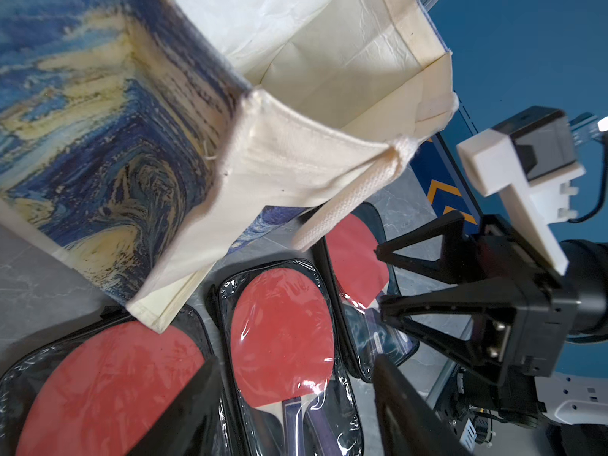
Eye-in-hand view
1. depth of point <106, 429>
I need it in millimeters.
230 millimeters.
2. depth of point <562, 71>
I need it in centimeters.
53.3 centimeters.
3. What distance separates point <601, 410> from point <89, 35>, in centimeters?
65.2 centimeters.
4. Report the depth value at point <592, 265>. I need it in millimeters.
172 millimeters.
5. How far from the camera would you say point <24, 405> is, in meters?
0.213 meters.
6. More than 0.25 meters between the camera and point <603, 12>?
Yes.
